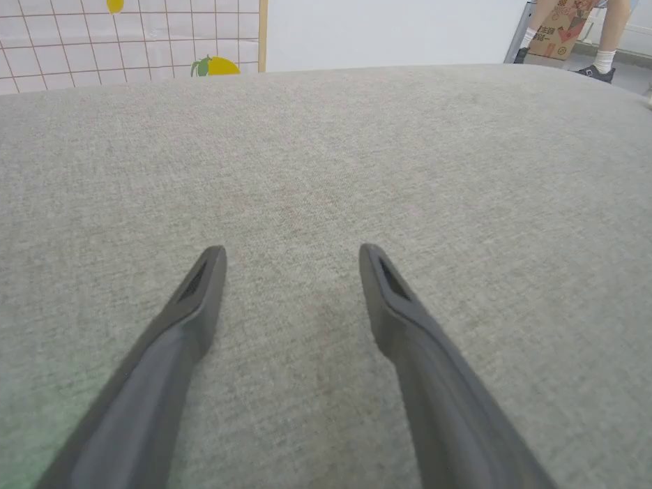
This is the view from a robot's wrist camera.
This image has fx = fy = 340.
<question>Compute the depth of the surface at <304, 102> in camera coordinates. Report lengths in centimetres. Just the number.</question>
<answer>22.1</answer>
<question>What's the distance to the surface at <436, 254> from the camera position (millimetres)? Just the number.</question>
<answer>129</answer>
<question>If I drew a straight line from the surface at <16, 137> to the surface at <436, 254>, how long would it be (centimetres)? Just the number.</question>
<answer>20.1</answer>
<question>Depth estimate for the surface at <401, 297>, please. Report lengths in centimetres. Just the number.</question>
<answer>8.9</answer>
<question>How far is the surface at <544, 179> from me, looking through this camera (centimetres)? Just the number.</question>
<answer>18.5</answer>
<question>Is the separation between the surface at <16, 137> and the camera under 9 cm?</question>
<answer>no</answer>
